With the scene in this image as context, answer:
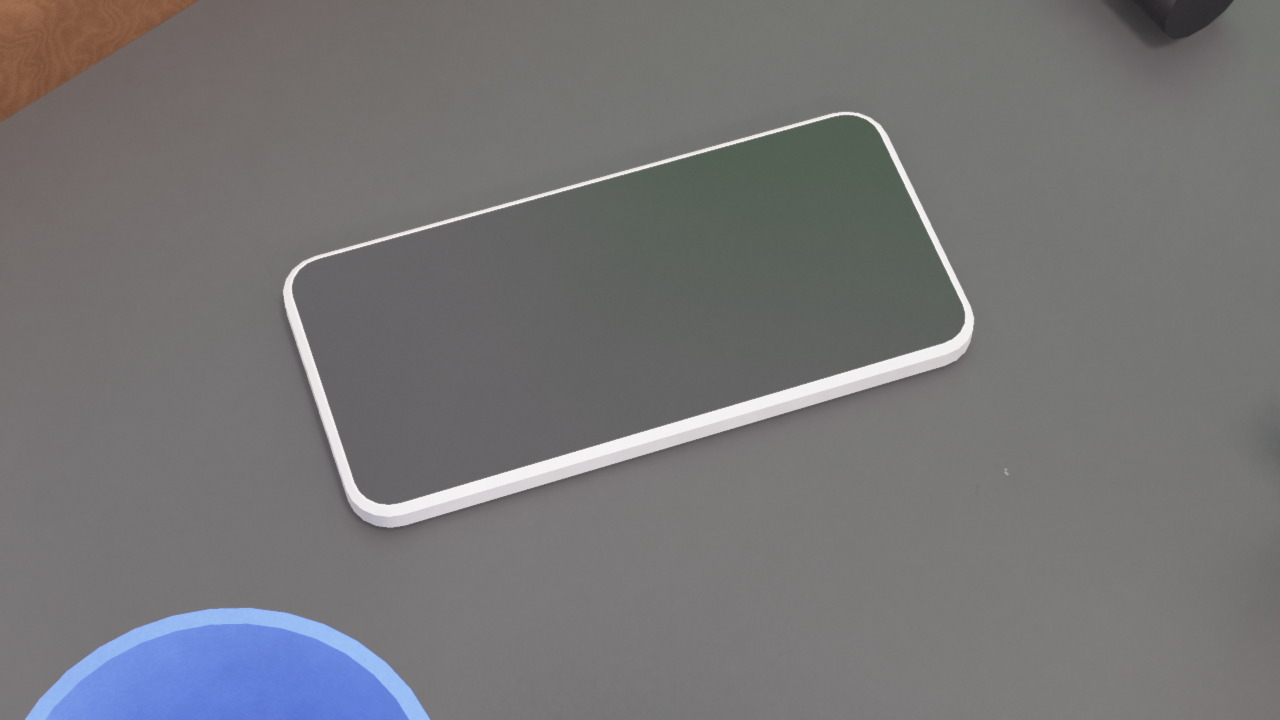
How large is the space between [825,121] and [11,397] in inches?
7.81

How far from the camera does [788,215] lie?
2.058 ft

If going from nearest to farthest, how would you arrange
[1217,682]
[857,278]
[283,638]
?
[283,638]
[1217,682]
[857,278]

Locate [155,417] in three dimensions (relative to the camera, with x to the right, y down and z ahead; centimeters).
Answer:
(-10.8, 1.3, 60.7)

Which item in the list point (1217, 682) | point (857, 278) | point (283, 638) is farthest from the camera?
point (857, 278)

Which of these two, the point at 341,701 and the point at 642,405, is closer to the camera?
the point at 341,701

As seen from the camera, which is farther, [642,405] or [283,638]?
[642,405]

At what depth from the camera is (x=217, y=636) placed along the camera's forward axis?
47.1 cm

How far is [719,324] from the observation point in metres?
0.61

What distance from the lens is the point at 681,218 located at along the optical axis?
2.056 ft

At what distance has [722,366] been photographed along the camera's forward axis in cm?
60.6

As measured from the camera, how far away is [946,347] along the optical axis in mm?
610

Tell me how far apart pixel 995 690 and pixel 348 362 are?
15.9cm

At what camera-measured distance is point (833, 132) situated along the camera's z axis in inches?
25.20

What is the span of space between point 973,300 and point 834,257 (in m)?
0.03

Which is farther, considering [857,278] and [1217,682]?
[857,278]

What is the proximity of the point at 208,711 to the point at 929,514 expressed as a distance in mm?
179

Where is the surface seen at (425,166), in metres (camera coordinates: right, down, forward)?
(-0.051, -0.046, 0.644)

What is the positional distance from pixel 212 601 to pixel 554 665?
7.5cm

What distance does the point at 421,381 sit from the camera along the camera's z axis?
0.60 metres

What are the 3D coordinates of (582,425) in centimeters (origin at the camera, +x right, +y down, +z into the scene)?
(-1.3, 1.4, 59.7)

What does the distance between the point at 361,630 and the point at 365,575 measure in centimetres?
1.3

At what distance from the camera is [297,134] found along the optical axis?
649 mm
